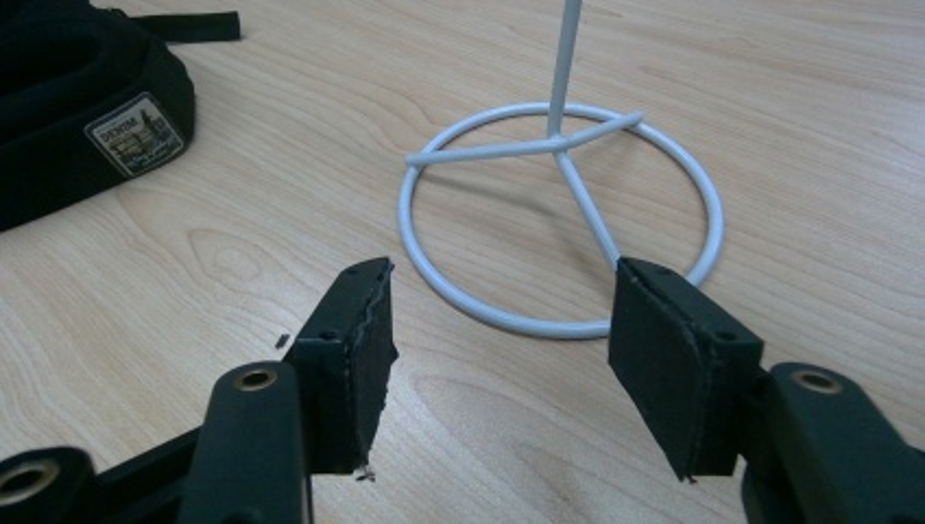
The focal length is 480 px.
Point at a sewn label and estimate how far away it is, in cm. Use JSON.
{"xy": [134, 136], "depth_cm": 21.9}
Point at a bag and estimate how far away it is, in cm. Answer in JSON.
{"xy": [97, 101], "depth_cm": 20.8}
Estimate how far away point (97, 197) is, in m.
0.225
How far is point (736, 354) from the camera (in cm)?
6.9
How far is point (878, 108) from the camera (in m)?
0.238
